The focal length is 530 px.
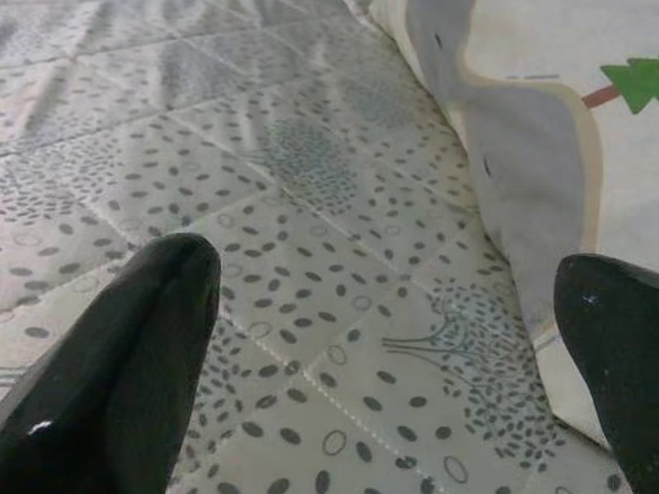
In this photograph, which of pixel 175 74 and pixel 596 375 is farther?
pixel 175 74

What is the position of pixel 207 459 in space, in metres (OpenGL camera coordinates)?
(-0.043, -0.076, -0.192)

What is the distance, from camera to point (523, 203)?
29.2 centimetres

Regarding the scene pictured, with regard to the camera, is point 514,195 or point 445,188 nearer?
point 514,195

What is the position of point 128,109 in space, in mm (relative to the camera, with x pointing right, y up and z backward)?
(-135, 93, -359)

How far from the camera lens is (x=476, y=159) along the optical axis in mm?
363

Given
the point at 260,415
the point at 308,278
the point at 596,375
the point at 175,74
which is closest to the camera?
the point at 596,375

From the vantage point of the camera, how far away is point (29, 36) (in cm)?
40.9

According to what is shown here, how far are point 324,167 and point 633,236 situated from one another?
0.198m

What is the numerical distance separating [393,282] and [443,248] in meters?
0.052

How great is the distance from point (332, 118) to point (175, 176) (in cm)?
15.2

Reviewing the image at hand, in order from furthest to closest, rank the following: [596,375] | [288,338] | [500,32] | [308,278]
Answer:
[500,32]
[308,278]
[288,338]
[596,375]

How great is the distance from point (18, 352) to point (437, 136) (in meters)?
0.338

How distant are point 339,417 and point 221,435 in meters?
0.047

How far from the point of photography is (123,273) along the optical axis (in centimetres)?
8.3

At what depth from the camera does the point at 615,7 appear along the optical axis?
0.296 meters

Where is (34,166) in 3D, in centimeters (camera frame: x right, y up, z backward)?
(-16.1, 4.4, -29.5)

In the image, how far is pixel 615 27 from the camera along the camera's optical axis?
0.286m

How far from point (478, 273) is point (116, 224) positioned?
7.96 inches

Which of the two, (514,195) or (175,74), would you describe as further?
(175,74)

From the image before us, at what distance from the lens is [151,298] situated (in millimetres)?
74

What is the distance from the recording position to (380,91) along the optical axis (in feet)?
1.577

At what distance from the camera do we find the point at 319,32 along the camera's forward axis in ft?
1.827
